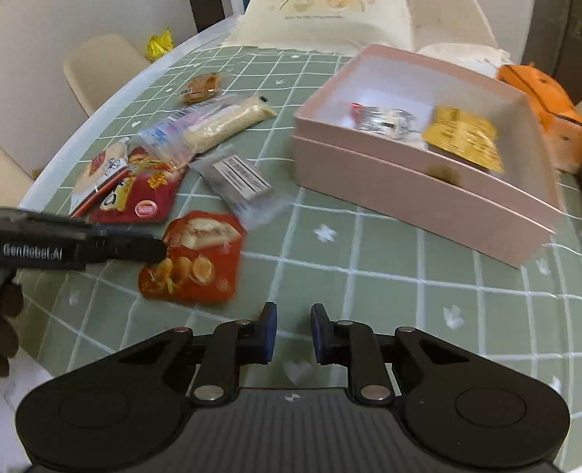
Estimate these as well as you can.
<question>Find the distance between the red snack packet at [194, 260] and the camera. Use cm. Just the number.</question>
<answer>17.3</answer>
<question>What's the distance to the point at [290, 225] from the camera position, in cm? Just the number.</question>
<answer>20.7</answer>
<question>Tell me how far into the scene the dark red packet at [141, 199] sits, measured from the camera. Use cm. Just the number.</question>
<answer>22.2</answer>
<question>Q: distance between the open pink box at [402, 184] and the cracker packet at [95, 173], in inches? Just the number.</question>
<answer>11.5</answer>
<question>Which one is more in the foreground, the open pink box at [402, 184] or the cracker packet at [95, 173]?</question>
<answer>open pink box</answer>
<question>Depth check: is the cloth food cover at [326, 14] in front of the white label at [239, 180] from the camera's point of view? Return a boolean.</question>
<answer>false</answer>
